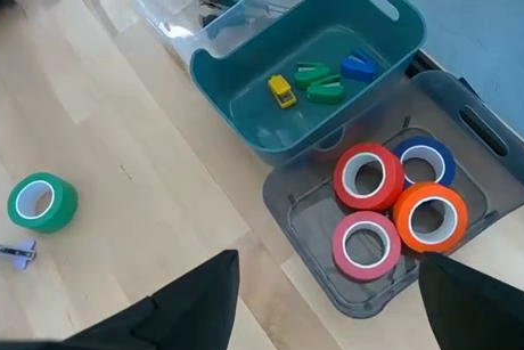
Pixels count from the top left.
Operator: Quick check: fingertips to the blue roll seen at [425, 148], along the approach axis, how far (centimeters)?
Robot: 25.8 centimeters
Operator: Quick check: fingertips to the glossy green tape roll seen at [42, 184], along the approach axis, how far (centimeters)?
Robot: 27.9 centimeters
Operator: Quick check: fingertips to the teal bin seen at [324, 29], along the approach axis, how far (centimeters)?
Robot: 38.1 centimeters
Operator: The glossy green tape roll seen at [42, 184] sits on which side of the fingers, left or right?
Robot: Left
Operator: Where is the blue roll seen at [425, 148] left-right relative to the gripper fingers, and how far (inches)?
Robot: Right by 4.4 inches
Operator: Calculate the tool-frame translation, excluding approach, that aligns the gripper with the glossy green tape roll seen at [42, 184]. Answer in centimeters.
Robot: Left by 28.6 centimeters and down by 6.3 centimeters
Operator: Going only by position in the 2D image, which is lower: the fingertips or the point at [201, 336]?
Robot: The point at [201, 336]
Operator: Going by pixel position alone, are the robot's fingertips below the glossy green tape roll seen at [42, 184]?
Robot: Yes
